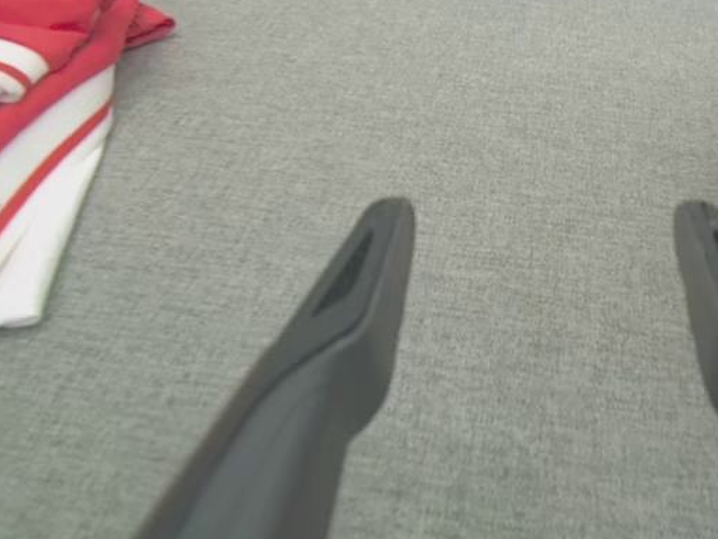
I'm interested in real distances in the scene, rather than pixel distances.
distance from the point at column 632, row 308 to the point at column 696, row 469 = 5 centimetres.
deeper object, the point at column 232, row 0 vs the point at column 442, row 52 = The point at column 232, row 0.
the point at column 23, row 363 range from camera = 20 centimetres.
depth at the point at column 54, row 239 = 22 centimetres.
